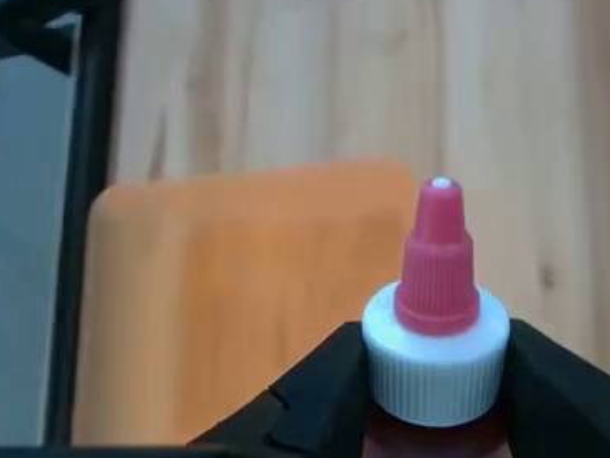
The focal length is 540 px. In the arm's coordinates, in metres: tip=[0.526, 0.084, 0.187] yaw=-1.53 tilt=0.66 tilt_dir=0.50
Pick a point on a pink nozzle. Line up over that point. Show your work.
Pink nozzle: at (437, 249)
Spot straight below the gripper: (437, 349)
Offset right in the picture ≈ 0.007 m
Offset up in the picture ≈ 0.015 m
Picture right, in the arm's axes = (cos(yaw), sin(yaw)) = (cos(-1.53), sin(-1.53)) = (0.041, -0.999)
Picture up, in the arm's axes = (-sin(yaw), cos(yaw)) = (0.999, 0.041)
Move = offset right * picture right + offset up * picture up = 0.007 * (0.041, -0.999) + 0.015 * (0.999, 0.041) = (0.015, -0.006) m
Goal = tip + move = (0.526, 0.084) + (0.015, -0.006) = (0.541, 0.078) m
Distance to move = sqrt(0.015^2 + (-0.006)^2) = 0.016 m
Lined up already (within 0.02 m)? 0.016 < 0.02, so yes
